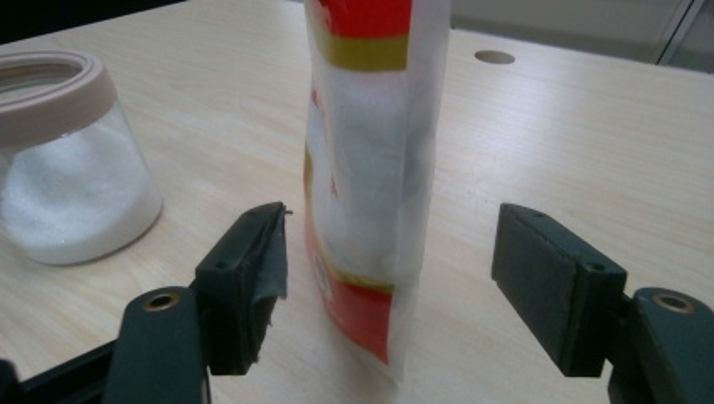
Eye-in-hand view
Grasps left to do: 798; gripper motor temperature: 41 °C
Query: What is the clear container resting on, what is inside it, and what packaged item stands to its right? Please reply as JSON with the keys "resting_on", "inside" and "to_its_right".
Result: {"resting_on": "light wooden table", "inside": "white granules", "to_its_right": "red, white and gold bag"}
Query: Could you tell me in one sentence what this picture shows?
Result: A dark two-fingered gripper is open around an upright red, white and gold bag on a pale wooden table, with a clear jar of white granules off to the left.
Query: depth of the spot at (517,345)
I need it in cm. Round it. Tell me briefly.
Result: Maybe 17 cm.
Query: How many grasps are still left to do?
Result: There are 798 grasps left to do.
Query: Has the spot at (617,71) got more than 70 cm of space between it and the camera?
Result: No
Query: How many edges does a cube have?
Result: Twelve edges
